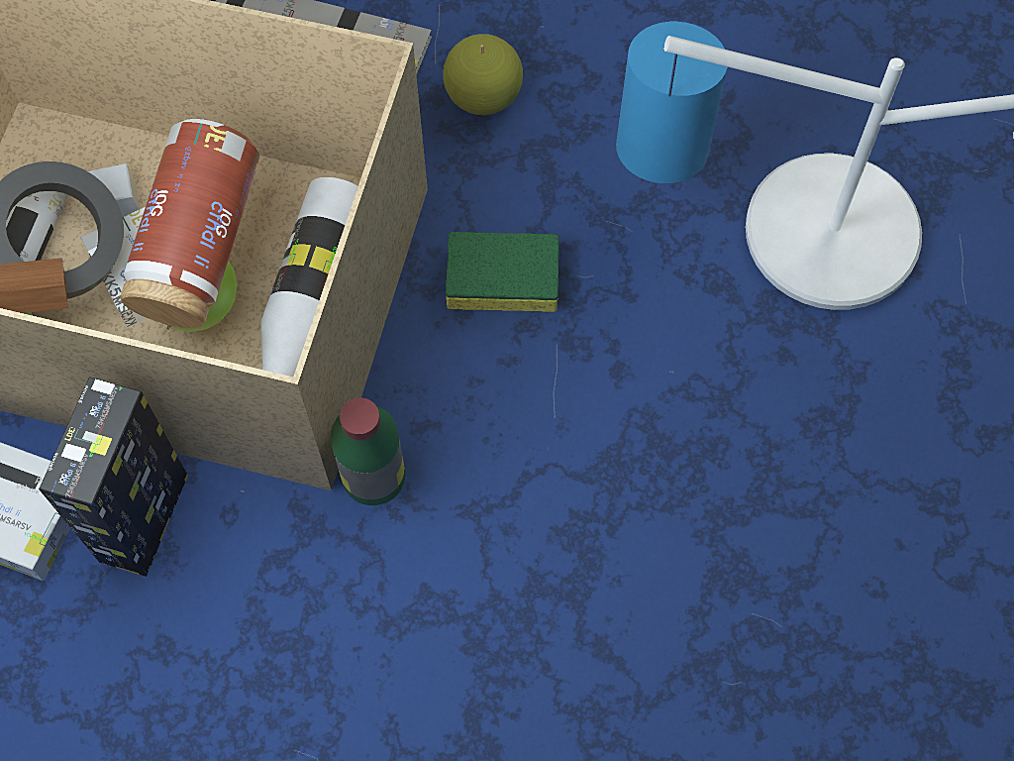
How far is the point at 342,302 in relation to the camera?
3.801ft

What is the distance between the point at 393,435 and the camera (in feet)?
3.926

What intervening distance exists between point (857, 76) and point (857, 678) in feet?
1.881

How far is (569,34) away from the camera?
1467 mm

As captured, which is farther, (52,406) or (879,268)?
(879,268)

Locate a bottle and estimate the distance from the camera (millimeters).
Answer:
(367,452), 1183 millimeters

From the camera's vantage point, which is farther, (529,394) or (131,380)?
(529,394)

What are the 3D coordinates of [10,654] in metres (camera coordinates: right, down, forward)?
(-0.397, 0.219, 1.225)

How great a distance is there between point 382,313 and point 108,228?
24.0 centimetres

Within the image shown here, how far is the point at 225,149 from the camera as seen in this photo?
3.951 feet

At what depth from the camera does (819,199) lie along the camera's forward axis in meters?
1.375

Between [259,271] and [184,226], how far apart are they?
0.182m

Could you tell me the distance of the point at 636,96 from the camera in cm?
122.3

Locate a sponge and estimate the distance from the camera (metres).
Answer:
(502, 271), 1.330 metres

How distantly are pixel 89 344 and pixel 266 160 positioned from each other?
35.4 centimetres

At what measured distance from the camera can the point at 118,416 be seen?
3.660 ft

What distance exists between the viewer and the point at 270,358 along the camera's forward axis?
4.185ft

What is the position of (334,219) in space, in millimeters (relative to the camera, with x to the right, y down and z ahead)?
(-148, -138, 1314)

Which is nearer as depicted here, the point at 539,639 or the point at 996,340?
the point at 539,639
